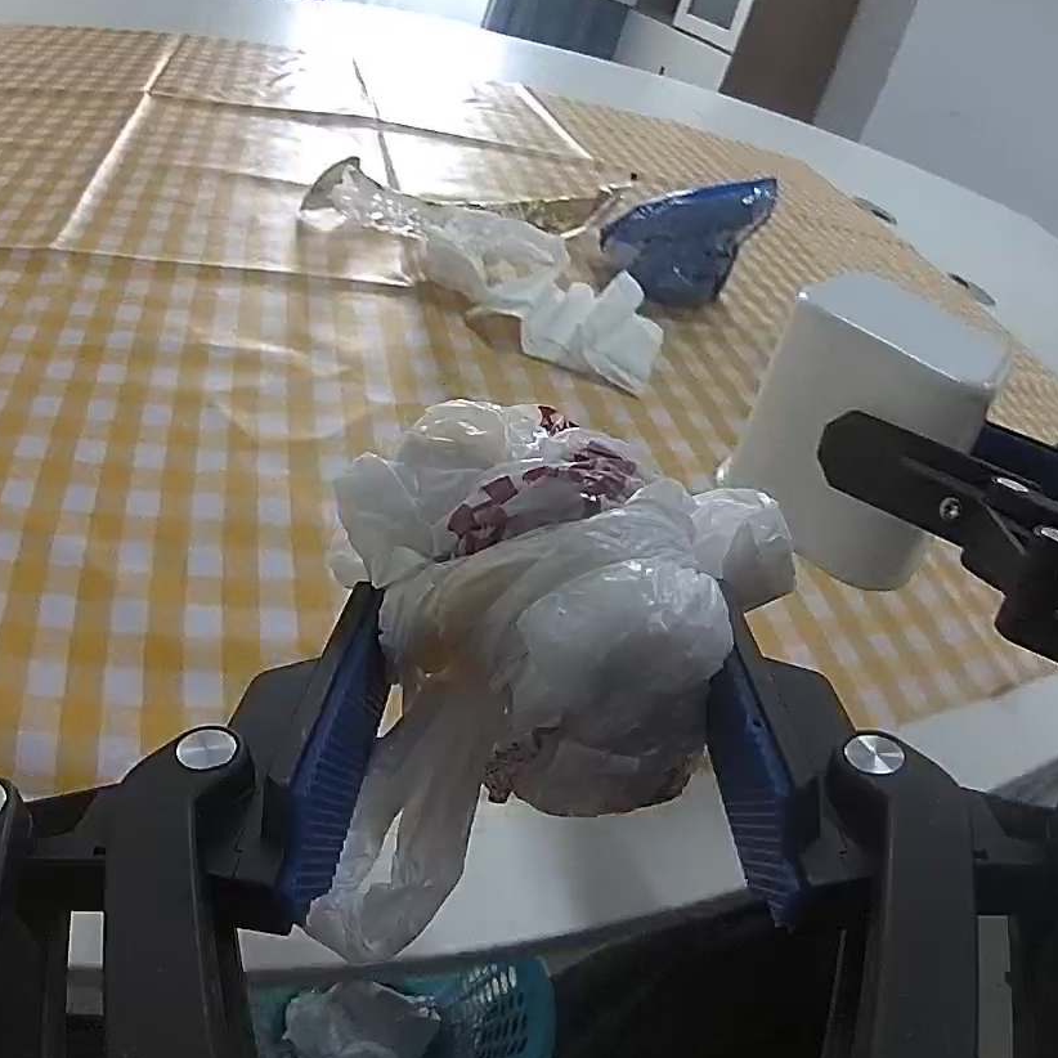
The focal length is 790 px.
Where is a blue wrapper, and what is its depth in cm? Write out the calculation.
Pixel: (696, 238)
Opposite edges: (684, 189), (703, 305)
Apparent size = √((703 − 684)² + (305 − 189)²) = 118 px
Actual size ≈ 7.1 cm
Depth = focal length × actual size / apparent size = 790 × 7.1 / 118 = 47.5 cm
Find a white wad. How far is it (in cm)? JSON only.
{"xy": [355, 1043], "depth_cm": 57.3}
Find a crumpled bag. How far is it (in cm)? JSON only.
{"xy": [568, 592], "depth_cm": 9.5}
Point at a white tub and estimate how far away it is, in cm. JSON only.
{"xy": [803, 420], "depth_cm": 18.3}
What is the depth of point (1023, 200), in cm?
265.7
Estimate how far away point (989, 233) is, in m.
1.147
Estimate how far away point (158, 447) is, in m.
0.248
